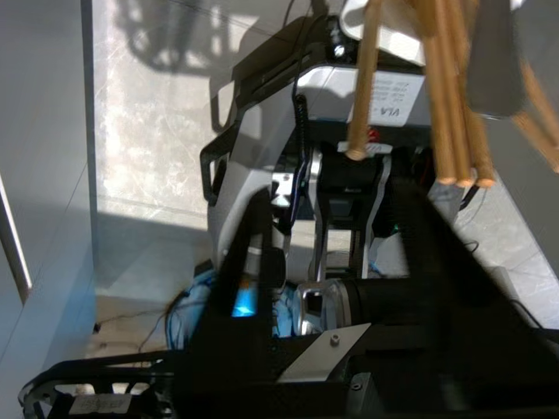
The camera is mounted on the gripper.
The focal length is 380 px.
Please tell me the depth of the point at x=129, y=184 as seen from the camera.
A) 368.9cm B) 198.2cm C) 686.5cm D) 106.5cm
Answer: D
Give me the range from the camera to the point at x=59, y=144.
A) 148.5cm B) 32.0cm C) 14.8cm D) 68.9cm
Answer: D
Can you tell how far the point at x=218, y=201 is from the camera?
A) 156.3cm B) 39.7cm C) 20.0cm D) 78.8cm
Answer: D
How far is the point at x=204, y=278 away from the point at x=129, y=184?
A) 24.9cm B) 47.0cm
Answer: B
Measure how far the point at x=396, y=140 and the point at x=329, y=221 are from each other.
A) 17.0cm B) 12.0cm C) 24.3cm D) 8.4cm
Answer: C
Which of the point at x=204, y=278 and the point at x=293, y=213 is at the greater distance from the camera?
A) the point at x=293, y=213 B) the point at x=204, y=278
Answer: B
How much farther away does the point at x=329, y=221 sit than the point at x=396, y=140?
A) 9.4cm B) 16.8cm
Answer: B
